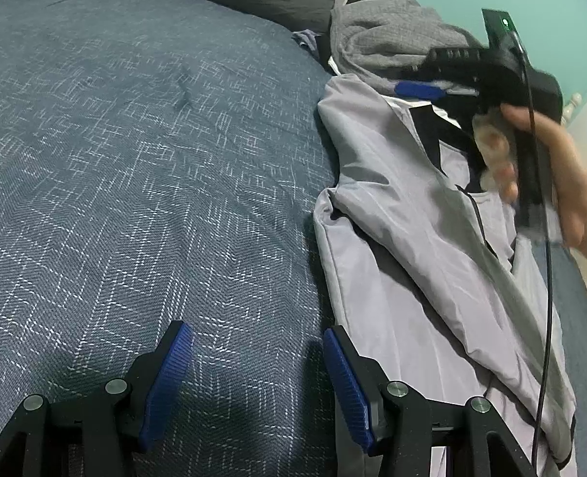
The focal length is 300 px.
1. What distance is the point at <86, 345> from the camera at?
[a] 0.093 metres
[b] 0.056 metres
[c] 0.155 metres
a
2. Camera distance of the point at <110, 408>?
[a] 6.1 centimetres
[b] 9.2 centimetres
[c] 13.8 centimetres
a
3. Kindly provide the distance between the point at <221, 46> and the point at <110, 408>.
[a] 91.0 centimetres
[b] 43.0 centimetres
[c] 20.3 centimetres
b
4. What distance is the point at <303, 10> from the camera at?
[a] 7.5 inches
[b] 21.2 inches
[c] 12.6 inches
b
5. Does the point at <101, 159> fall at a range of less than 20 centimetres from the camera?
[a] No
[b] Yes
b
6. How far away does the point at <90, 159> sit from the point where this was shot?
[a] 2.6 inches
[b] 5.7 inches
b
